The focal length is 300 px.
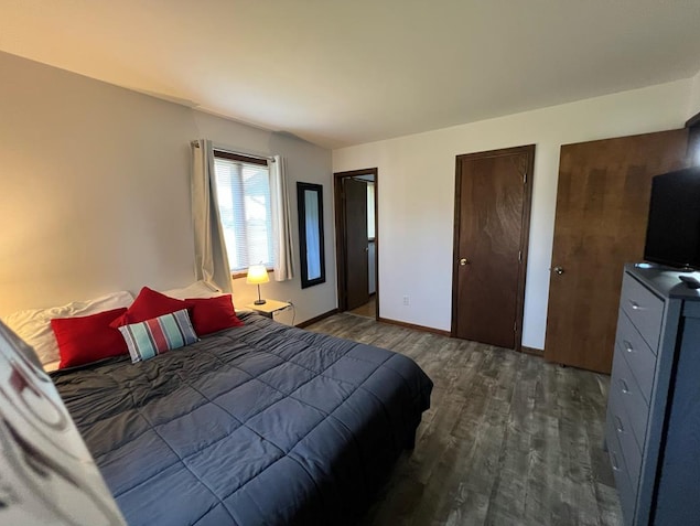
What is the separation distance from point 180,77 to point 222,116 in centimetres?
76

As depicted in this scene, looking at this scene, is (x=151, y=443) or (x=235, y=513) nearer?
(x=235, y=513)

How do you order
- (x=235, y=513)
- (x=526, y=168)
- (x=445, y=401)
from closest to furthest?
(x=235, y=513) < (x=445, y=401) < (x=526, y=168)

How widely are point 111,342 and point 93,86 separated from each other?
5.80ft

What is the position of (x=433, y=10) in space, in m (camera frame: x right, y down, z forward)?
(0.41, -1.23, 1.46)

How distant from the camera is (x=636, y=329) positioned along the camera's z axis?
137 cm

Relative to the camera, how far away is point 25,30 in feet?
5.10

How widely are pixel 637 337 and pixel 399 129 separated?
2755 mm

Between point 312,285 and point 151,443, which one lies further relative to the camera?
point 312,285

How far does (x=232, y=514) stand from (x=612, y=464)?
6.15 ft

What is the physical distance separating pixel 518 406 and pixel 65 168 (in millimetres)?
3576

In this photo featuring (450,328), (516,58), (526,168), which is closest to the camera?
(516,58)

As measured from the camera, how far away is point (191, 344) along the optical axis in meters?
2.04

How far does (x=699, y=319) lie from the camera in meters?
1.03

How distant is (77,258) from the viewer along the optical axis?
6.86ft

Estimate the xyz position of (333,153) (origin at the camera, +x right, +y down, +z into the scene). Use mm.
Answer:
(-232, -1515, 4163)

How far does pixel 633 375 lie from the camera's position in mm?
1365

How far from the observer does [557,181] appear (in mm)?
2698

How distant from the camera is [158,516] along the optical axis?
2.77ft

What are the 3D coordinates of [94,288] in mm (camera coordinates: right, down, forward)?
(-1850, 184, 2168)

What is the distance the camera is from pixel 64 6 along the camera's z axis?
54.3 inches

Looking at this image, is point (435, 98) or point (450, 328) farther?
point (450, 328)

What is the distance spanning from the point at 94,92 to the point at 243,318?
1.93 metres
